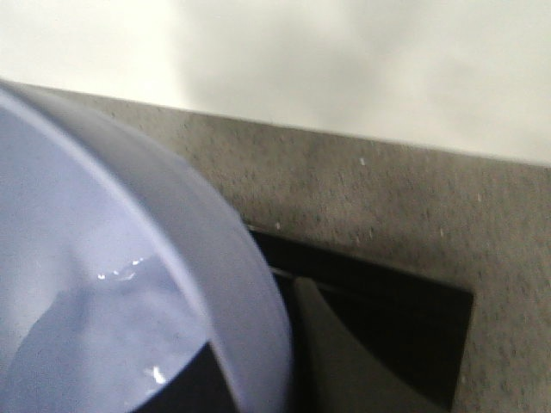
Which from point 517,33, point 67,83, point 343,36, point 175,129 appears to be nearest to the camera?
point 517,33

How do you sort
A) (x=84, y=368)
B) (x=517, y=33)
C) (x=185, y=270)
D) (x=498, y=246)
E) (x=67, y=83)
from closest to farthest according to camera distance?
(x=185, y=270) < (x=84, y=368) < (x=517, y=33) < (x=498, y=246) < (x=67, y=83)

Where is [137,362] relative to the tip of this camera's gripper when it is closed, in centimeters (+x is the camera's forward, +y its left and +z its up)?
(2.6, 4.8, -2.4)

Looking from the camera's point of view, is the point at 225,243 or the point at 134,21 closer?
the point at 225,243

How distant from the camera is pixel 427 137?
13.86 inches

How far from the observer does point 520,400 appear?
0.26 meters

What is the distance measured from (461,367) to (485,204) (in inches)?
4.66

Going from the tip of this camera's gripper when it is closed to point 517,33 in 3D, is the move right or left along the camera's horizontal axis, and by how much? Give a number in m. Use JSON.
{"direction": "right", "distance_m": 0.130}

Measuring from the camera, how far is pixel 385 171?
0.35 metres

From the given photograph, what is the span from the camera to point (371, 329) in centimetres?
30.3

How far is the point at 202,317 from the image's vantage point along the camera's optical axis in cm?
7.1

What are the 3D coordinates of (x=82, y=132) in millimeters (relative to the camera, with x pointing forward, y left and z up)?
(76, 35, 12)

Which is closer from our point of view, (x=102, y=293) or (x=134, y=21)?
(x=102, y=293)

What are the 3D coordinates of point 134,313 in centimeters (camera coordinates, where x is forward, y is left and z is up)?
(14.4, 4.9, -4.0)

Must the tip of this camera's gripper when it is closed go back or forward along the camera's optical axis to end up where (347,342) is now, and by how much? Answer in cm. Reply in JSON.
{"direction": "back", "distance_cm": 3.5}

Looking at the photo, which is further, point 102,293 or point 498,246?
point 498,246

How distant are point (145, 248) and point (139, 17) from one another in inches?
10.15

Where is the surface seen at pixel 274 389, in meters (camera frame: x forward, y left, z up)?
(0.077, 0.001, -0.035)

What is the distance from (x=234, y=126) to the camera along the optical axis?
42.6 centimetres

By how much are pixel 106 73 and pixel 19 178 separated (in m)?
0.35

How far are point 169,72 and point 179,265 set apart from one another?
0.37 metres

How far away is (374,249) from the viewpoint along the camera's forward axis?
0.33m

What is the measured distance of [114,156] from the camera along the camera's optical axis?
7.5cm

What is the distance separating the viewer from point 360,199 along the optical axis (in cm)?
35.0

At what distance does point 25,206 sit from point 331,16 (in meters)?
0.21

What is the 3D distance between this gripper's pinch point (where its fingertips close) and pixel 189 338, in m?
0.04

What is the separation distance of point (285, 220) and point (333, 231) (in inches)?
1.72
